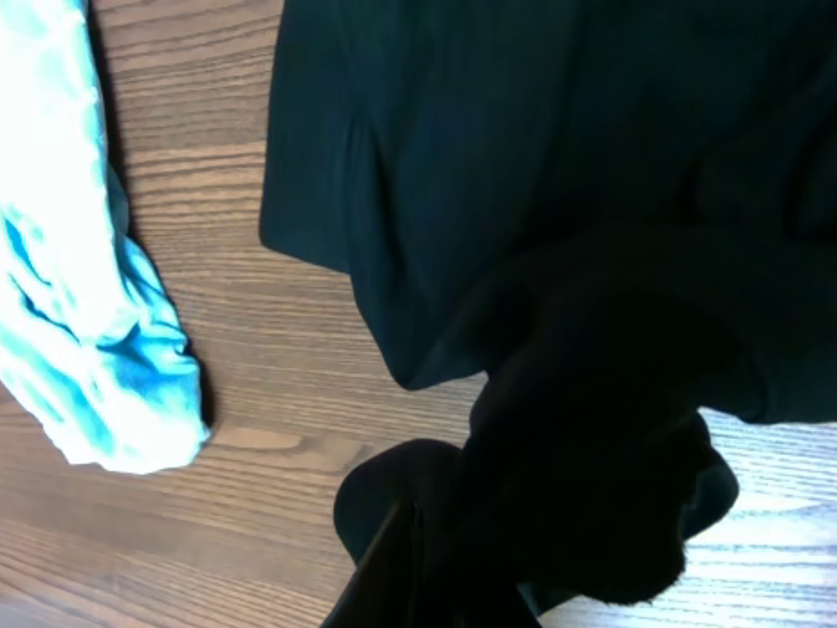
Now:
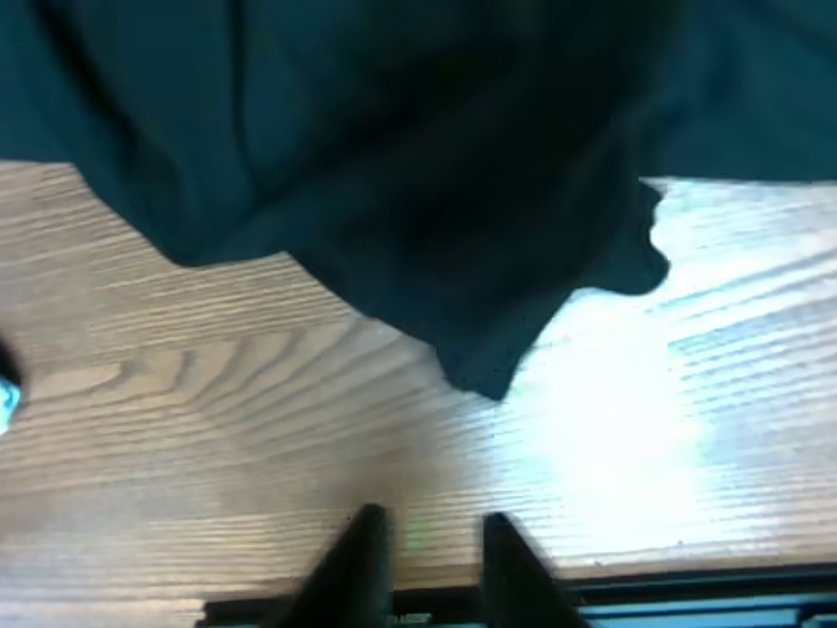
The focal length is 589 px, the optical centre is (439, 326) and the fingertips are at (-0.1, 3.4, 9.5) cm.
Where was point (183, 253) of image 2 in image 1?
[403, 375]
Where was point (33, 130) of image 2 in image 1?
[335, 244]
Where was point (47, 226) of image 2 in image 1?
[293, 310]
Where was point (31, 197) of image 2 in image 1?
[290, 284]
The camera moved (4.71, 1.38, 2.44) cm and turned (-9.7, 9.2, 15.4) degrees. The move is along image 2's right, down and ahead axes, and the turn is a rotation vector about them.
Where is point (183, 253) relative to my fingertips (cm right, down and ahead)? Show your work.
Same point in image 1: (403, 375)
Lens distortion: small
With the camera's turn undone = (403, 375) rotated by (9.7, -9.2, -15.4) degrees = (309, 297)
Shift in x = 309 − 183 = 126 px
Pixels from centre = 309 − 439 = -130 px
Depth = (focal length × move right − pixels from centre × move ahead) / shift = (589 × 4.71 − (-130) × 2.44) / 126 = (2774.19 − (-317.2)) / 126 = 3091.39 / 126 = 24.5 cm
Right of the camera = (x − centre x) × depth / focal length = (183 − 439) × 24.5 / 589 = -10.6 cm
Down from the camera = (y − centre y) × depth / focal length = (253 − 326) × 24.5 / 589 = -3.0 cm
Offset = (right, down, depth) − fingertips = (-10.6, -3.0, 24.5) − (-0.1, 3.4, 9.5) = (-10.5, -6.4, 15.0) cm
Between the fingers? no
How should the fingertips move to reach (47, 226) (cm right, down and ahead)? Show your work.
Same point in image 1: (293, 310)
Lens distortion: small
With the camera's turn undone = (293, 310) rotated by (9.7, -9.2, -15.4) degrees = (173, 262)
Shift in x = 173 − 47 = 126 px
Pixels from centre = 173 − 439 = -266 px
Depth = (focal length × move right − pixels from centre × move ahead) / shift = (589 × 4.71 − (-266) × 2.44) / 126 = (2774.19 − (-649.04)) / 126 = 3423.23 / 126 = 27.2 cm
Right of the camera ≈ -18.4 cm
Down from the camera ≈ -4.7 cm
Offset = (right, down, depth) − fingertips = (-18.4, -4.7, 27.2) − (-0.1, 3.4, 9.5) = (-18.3, -8.1, 17.7) cm
Between the fingers? no
